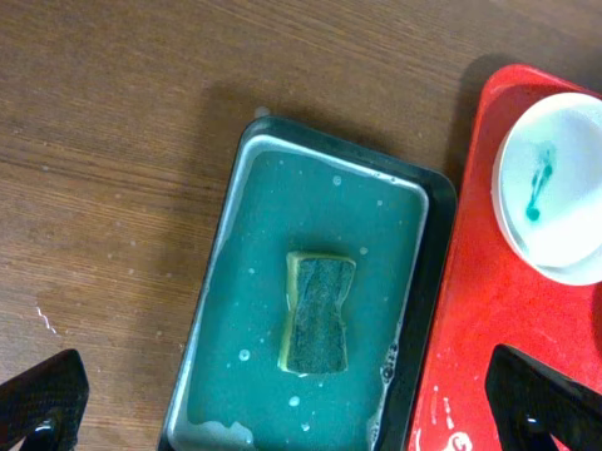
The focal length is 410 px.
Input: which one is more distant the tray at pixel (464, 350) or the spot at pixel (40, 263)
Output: My answer is the tray at pixel (464, 350).
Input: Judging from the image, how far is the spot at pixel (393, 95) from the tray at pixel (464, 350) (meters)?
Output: Best guess: 0.247 meters.
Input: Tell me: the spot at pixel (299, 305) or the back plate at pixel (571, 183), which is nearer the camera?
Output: Looks like the spot at pixel (299, 305).
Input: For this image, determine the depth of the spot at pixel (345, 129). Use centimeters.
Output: I'd estimate 36.5 centimeters.
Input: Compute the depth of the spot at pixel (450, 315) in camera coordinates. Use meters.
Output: Somewhere near 0.383 meters.
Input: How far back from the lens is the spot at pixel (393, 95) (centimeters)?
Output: 37.9 centimeters from the camera.
